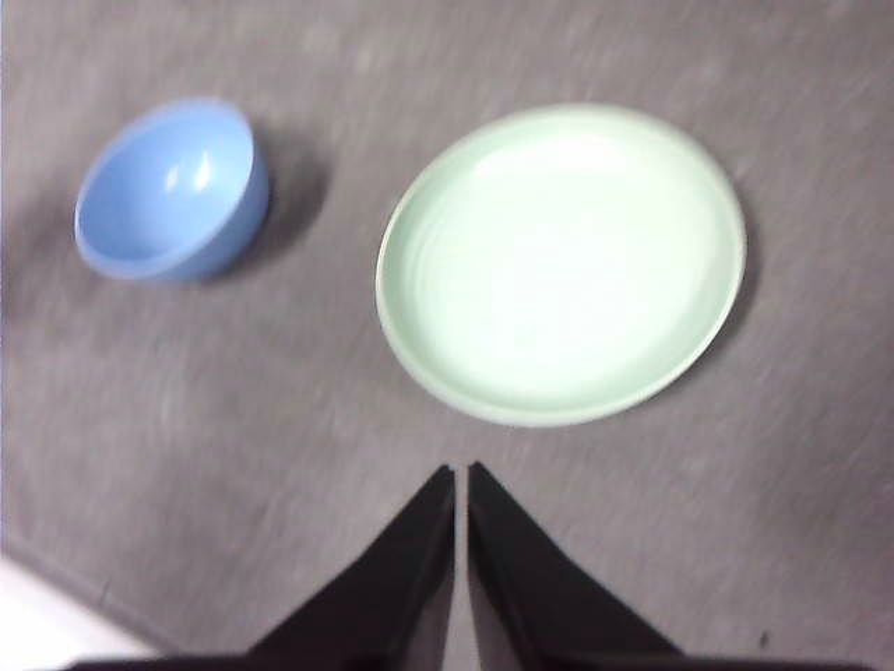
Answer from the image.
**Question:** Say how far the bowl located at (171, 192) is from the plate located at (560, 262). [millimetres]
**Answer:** 294 millimetres

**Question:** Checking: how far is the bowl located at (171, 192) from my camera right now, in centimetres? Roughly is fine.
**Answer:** 47 centimetres

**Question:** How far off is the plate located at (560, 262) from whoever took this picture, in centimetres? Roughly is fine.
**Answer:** 37 centimetres

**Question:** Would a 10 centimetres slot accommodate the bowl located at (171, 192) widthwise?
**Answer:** No

